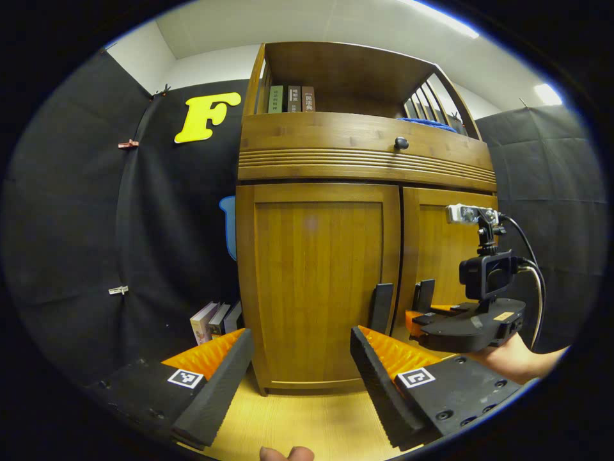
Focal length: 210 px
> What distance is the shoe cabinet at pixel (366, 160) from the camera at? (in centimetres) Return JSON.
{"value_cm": 33.0}
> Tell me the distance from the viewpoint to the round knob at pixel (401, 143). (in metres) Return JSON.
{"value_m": 0.307}
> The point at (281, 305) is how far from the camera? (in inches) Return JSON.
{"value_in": 13.6}
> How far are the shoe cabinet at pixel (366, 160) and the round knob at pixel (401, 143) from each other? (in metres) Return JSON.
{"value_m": 0.077}
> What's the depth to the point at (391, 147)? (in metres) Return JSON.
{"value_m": 0.330}
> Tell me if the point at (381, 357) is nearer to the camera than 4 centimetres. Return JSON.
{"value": false}
